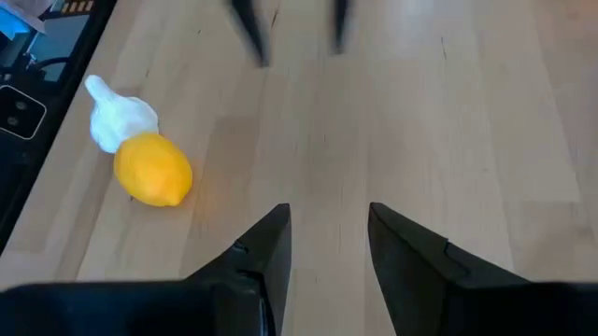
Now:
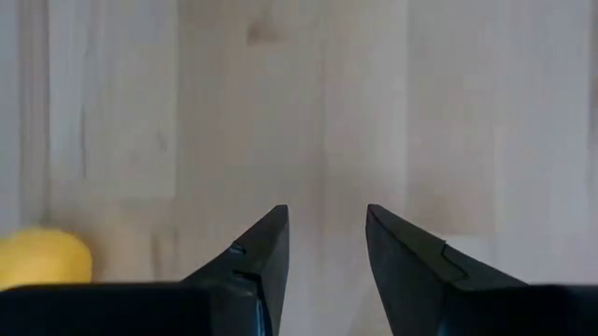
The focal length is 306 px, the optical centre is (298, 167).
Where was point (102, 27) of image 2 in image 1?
[130, 234]
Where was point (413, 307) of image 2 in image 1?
on the gripper
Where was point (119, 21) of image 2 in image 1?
[143, 232]
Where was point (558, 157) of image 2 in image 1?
out of view
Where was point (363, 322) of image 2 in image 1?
out of view
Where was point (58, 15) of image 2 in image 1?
[102, 221]
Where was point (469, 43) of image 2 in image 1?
hidden
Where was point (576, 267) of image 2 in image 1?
out of view
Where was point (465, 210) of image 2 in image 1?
out of view
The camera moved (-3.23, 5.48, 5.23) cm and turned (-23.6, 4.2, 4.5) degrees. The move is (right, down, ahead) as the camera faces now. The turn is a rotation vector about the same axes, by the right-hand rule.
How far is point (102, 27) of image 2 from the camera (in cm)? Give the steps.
Same point in image 1: (130, 234)
Lens distortion: small
With the camera's turn undone = (130, 234) rotated by (23.6, -4.2, -4.5) degrees = (103, 121)
Shift in y = 121 - 27 = 94 px
Pixels from centre = 121 - 167 = -46 px
Depth = (focal length · move down - pixels from centre · move ahead) / shift = (306 · 5.48 - (-46) · 5.23) / 94 = (1676.88 - (-240.58)) / 94 = 1917.46 / 94 = 20.4 cm
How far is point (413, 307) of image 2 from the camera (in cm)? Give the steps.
Same point in image 1: it moves with the camera, so can't triangulate
Estimated depth ≈ 7.2 cm
